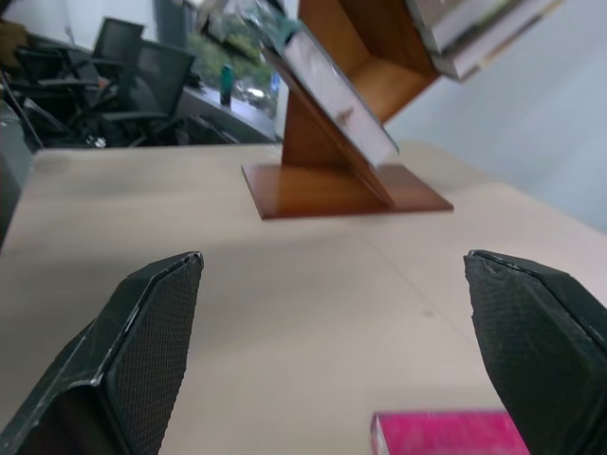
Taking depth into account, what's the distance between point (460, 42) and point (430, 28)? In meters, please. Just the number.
0.043

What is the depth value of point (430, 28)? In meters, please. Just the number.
0.379

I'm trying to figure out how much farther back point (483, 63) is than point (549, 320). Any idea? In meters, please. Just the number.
0.336

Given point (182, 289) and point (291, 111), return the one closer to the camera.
point (182, 289)

